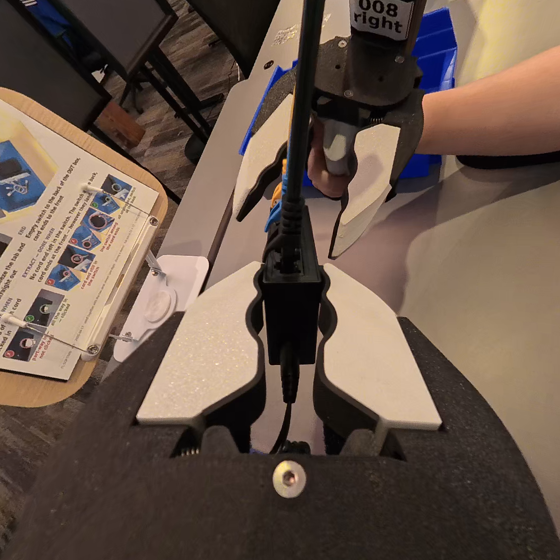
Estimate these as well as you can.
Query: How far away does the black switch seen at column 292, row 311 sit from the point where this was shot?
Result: Maybe 11.8 cm.
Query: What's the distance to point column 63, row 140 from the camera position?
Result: I'd say 37.9 cm.
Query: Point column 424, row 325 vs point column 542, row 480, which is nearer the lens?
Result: Closer: point column 542, row 480
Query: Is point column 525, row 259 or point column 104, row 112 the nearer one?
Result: Point column 525, row 259 is closer to the camera.
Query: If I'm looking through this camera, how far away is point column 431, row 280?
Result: Around 33.6 cm.
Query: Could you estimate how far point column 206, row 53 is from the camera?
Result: That's 301.4 cm.
